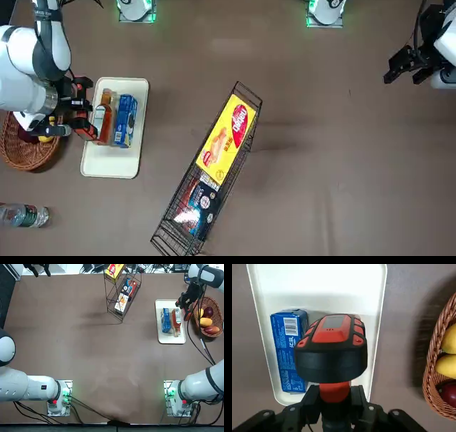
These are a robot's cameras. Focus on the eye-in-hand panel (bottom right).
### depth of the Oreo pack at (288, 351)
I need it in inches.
10.5 in

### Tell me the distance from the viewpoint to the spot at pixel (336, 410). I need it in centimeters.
11.6 cm

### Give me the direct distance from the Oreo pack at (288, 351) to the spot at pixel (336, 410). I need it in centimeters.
19.1 cm

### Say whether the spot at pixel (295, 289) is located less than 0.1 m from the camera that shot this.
no

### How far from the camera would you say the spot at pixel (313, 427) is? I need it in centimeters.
43.1 cm

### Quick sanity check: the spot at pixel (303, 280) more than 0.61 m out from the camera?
no

